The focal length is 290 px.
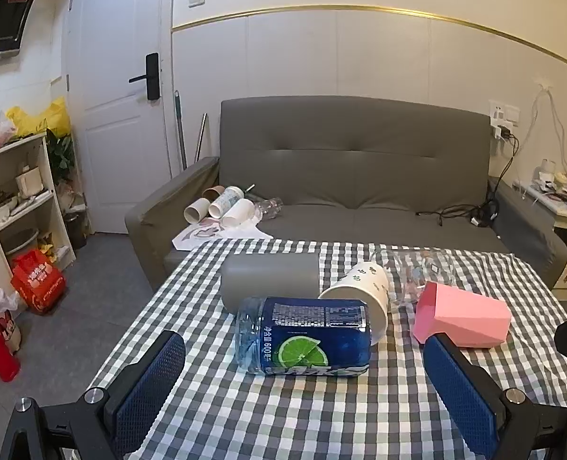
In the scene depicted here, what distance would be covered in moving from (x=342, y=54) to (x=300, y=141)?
1.442ft

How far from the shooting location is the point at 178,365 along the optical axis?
9.6cm

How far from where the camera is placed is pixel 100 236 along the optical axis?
1.809 meters

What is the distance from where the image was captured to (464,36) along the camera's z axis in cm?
88.6

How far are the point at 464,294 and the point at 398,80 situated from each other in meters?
1.119

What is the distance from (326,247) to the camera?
0.464 meters

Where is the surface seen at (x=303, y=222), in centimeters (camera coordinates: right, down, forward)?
(7.2, -2.6, 103.6)

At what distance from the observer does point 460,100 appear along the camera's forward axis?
3.347 feet

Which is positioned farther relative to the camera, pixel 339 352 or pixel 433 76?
pixel 433 76

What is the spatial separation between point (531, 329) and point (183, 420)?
406 mm

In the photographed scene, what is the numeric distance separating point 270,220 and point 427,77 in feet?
2.995

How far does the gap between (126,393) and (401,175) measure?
1184 mm

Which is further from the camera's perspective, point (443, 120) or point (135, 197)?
point (135, 197)

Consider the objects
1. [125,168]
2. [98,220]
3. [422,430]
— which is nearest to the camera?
[422,430]

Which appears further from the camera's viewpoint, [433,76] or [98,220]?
[98,220]

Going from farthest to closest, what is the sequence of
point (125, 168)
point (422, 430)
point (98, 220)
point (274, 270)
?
point (98, 220) > point (125, 168) > point (274, 270) > point (422, 430)

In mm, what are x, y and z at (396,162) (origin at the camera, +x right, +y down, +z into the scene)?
(448, -277, 1087)

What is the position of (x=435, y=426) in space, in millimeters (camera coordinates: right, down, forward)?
(126, 164, 178)

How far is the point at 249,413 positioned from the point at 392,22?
137.8 centimetres

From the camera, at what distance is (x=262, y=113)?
116.7 centimetres

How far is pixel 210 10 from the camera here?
42.29 inches

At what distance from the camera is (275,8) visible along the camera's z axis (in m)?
1.028

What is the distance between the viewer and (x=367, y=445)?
0.174 meters
